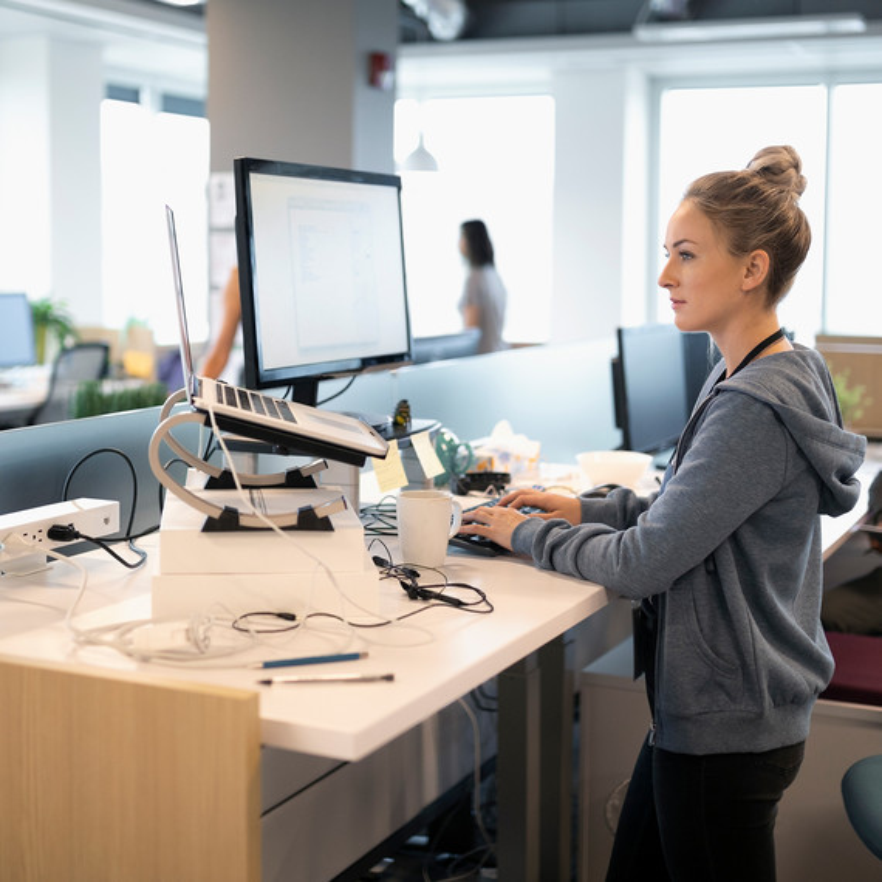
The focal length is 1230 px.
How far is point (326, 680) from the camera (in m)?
1.272
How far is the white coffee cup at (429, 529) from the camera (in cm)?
177.8
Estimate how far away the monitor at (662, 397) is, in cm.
323.4
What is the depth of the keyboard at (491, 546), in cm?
188.0
